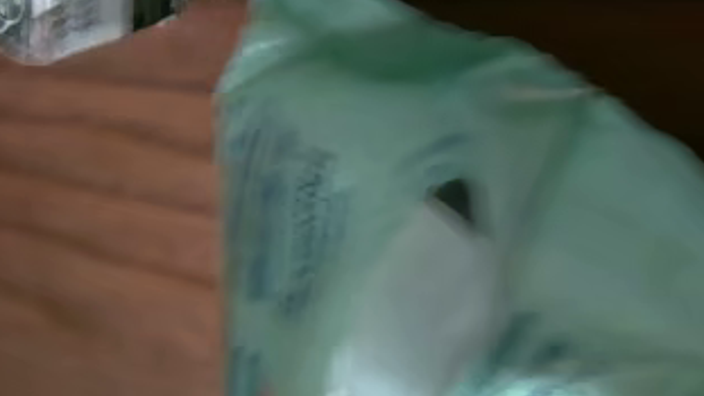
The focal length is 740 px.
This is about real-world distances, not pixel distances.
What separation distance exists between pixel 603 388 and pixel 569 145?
2.3cm

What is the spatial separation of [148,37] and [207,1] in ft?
0.045

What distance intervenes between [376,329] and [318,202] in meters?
0.014

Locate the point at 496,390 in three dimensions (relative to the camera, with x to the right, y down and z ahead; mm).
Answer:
(14, 18, 68)

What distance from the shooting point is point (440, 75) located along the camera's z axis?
2.93 inches

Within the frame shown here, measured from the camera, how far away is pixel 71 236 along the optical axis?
14.4 centimetres

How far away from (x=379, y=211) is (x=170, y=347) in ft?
0.282

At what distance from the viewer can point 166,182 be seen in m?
0.123

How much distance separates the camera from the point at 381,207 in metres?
0.071

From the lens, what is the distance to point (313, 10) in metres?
0.083

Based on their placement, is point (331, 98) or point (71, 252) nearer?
point (331, 98)

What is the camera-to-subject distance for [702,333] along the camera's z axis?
67 mm

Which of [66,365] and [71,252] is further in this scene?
[66,365]

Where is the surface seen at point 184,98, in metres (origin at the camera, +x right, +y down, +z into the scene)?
(-0.024, -0.015, 0.113)

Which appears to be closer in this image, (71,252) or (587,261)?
(587,261)

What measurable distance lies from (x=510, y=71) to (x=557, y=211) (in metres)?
0.016

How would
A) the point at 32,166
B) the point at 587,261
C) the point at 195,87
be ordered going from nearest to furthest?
the point at 587,261 → the point at 195,87 → the point at 32,166

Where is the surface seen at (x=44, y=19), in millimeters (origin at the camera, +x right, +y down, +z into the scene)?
(-33, -19, 83)

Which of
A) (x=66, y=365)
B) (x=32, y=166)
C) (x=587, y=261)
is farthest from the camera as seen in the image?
(x=66, y=365)

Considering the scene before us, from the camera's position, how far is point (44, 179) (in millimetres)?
140

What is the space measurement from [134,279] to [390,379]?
0.081m

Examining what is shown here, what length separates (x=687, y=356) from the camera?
6.6cm

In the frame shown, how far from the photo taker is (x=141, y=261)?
136mm
